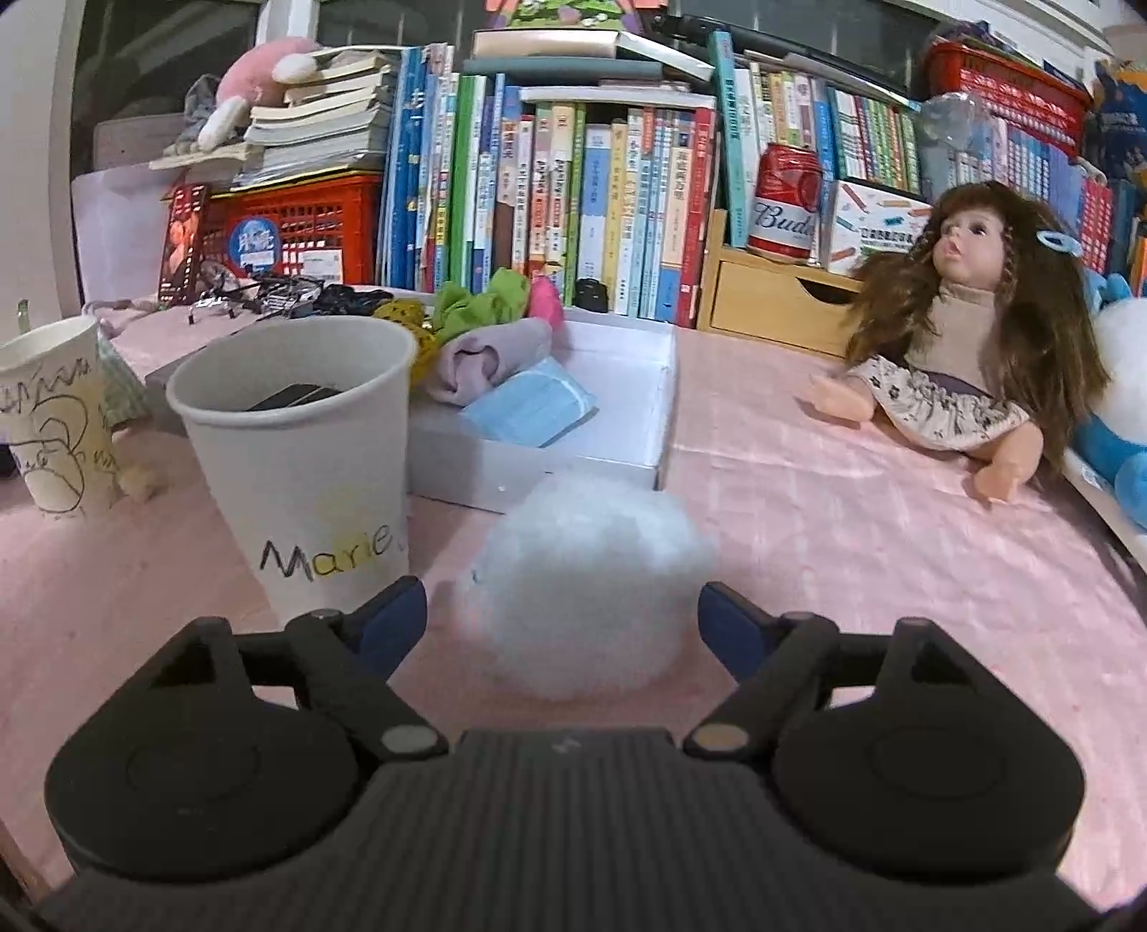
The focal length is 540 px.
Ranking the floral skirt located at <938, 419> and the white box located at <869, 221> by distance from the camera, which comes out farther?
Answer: the white box
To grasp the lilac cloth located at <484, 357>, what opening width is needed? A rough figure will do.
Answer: roughly 3 cm
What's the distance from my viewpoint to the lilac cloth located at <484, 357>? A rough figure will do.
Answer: roughly 28 cm
